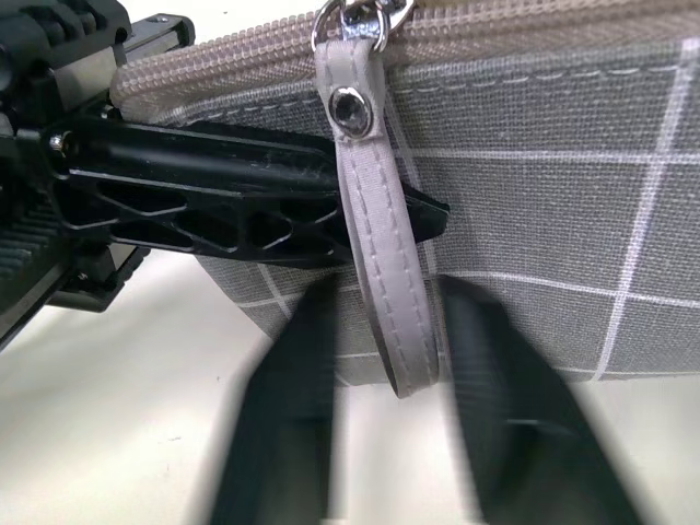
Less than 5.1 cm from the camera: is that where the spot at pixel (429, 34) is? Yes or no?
no

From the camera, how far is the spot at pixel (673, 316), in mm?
102 mm

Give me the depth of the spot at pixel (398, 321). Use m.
0.081 m

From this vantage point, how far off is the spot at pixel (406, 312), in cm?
8.0 cm

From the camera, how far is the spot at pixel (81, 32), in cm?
8.4 cm

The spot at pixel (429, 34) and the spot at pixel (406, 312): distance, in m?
0.047 m

